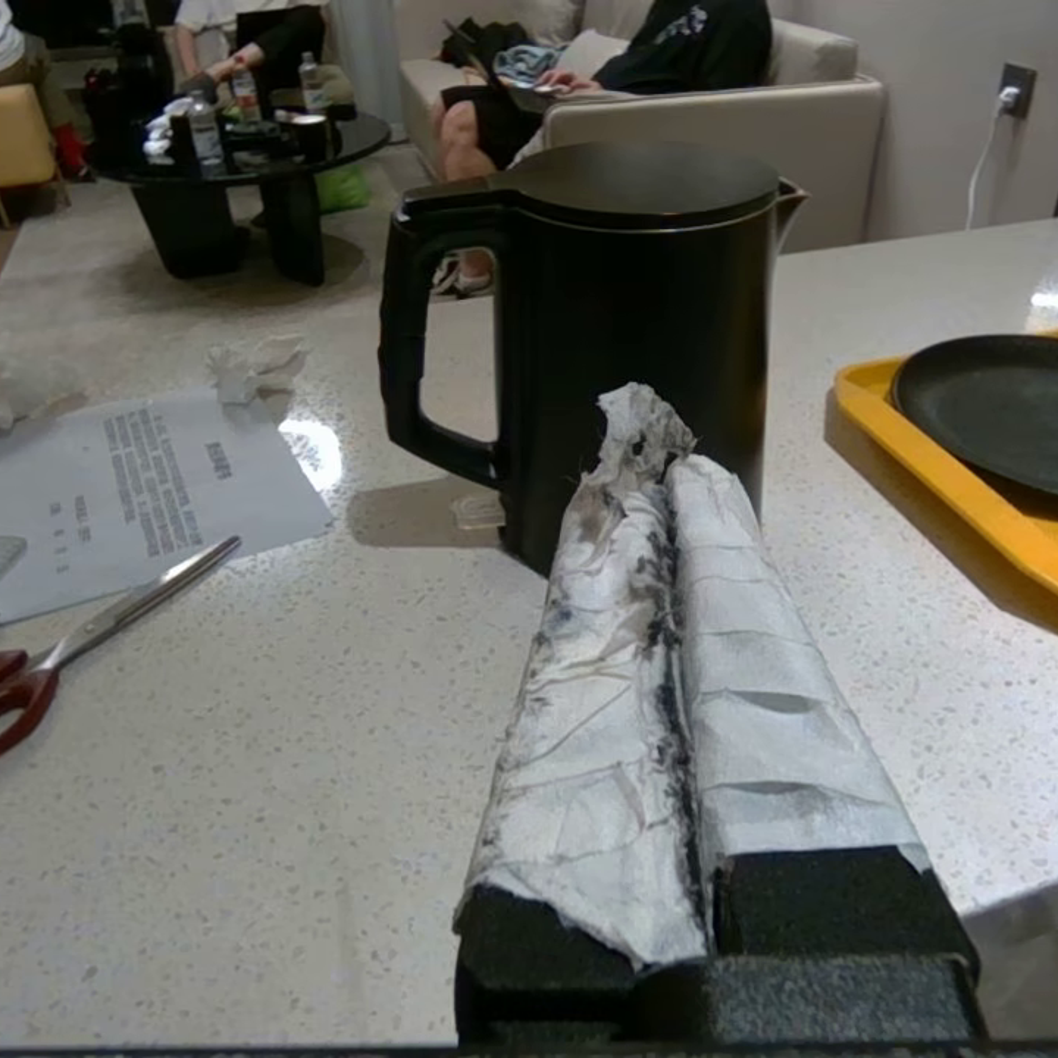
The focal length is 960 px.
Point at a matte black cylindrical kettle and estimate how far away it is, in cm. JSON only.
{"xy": [634, 229], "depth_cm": 37.6}
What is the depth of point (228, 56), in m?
3.356
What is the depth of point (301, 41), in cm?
321.8
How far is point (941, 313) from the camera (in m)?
0.738
